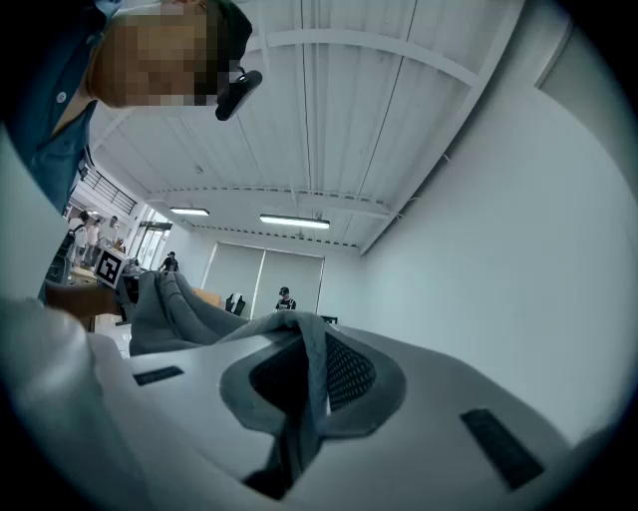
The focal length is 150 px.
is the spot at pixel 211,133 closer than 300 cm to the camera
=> yes
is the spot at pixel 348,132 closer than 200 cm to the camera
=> yes
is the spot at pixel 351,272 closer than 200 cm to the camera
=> no
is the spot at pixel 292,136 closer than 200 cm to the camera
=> yes
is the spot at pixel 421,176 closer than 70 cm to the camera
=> no
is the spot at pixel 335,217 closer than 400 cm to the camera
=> yes
